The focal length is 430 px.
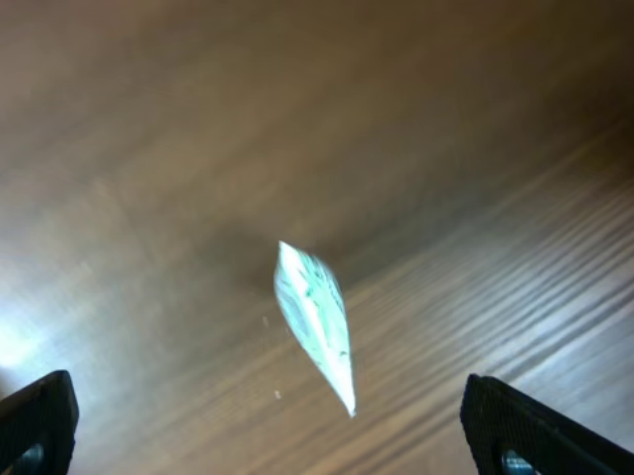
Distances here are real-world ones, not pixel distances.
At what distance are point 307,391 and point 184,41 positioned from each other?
0.338 m

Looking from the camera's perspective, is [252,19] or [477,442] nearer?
[477,442]

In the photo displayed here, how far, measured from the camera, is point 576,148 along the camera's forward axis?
1.319 feet

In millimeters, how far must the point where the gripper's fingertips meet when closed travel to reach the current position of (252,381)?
310

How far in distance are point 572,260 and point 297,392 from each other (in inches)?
10.76

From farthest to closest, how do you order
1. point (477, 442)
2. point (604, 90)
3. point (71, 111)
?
point (604, 90) → point (71, 111) → point (477, 442)

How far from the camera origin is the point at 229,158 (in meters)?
0.383

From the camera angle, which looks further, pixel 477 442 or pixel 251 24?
pixel 251 24

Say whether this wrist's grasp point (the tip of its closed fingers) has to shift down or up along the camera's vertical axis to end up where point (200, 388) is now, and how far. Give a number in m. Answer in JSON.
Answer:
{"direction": "down", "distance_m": 0.103}

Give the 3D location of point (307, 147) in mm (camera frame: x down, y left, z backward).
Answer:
(-82, 10, -388)

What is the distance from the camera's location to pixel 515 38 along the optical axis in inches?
15.71

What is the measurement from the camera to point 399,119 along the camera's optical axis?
0.393m

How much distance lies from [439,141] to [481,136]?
0.038 m

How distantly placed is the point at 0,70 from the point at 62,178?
118 millimetres

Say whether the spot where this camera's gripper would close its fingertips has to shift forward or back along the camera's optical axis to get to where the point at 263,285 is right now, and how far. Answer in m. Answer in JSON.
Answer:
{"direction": "forward", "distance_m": 0.291}

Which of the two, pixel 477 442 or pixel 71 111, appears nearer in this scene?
pixel 477 442

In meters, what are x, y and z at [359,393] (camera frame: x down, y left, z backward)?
(0.141, -0.037, -0.391)

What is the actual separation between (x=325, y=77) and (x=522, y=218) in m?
0.218

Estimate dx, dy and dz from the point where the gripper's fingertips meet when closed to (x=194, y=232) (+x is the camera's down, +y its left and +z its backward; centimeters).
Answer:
(-3.9, 10.3, -28.7)

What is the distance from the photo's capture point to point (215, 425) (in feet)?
1.255

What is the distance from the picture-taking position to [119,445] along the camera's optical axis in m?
0.377

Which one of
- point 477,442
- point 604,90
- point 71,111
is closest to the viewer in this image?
point 477,442

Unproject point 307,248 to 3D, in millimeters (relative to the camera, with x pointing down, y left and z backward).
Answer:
(10, 10, -387)

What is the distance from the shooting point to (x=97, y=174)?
37.6cm

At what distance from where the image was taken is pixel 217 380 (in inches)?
15.05

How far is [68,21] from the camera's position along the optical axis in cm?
37.4

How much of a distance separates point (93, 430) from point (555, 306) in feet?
1.425
